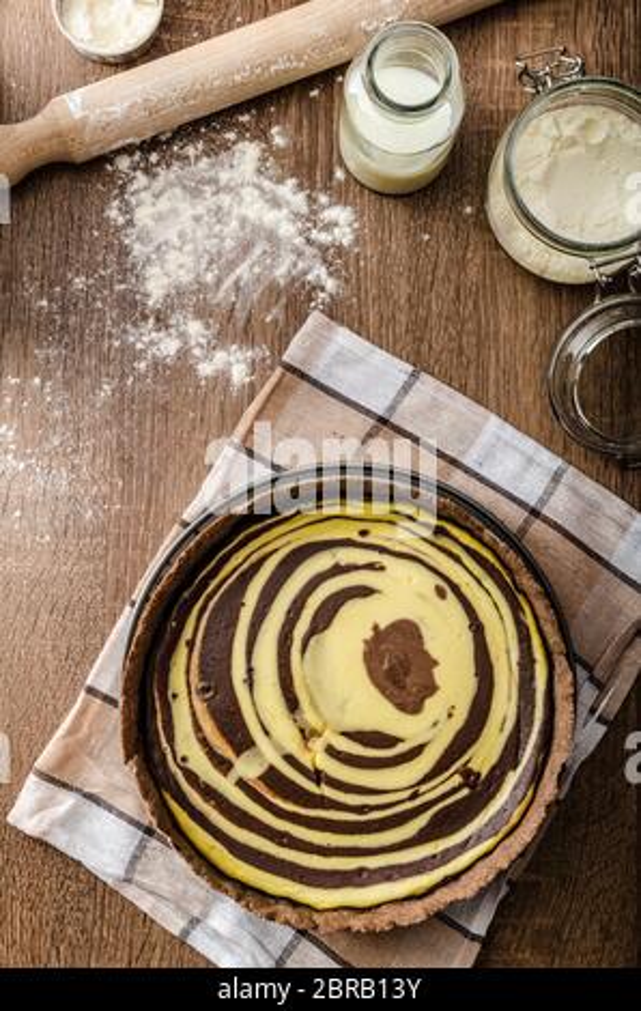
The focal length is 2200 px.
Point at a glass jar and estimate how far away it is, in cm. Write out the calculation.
Position in the image: (401, 108)
Opposite edges: (383, 192), (418, 22)
Span in pixels = √((418 − 383)² + (192 − 22)²) = 174 px
Actual span ≈ 9.5 cm
Distance = focal length × actual span / span in pixels = 2200 × 9.5 / 174 = 120.1 cm
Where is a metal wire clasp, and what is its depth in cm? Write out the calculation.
Position in the image: (547, 67)
Opposite edges: (517, 74), (583, 61)
Span in pixels = √((583 − 517)² + (74 − 61)²) = 67 px
Actual span ≈ 3.9 cm
Distance = focal length × actual span / span in pixels = 2200 × 3.9 / 67 = 128.1 cm
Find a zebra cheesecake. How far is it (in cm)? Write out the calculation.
Position in the image: (347, 710)
Opposite edges: (123, 719), (571, 702)
Span in pixels = √((571 − 123)² + (719 − 702)²) = 448 px
Actual span ≈ 24.0 cm
Distance = focal length × actual span / span in pixels = 2200 × 24.0 / 448 = 117.9 cm
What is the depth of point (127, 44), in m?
1.25
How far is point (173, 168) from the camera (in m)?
1.25
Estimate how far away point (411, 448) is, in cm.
122.9
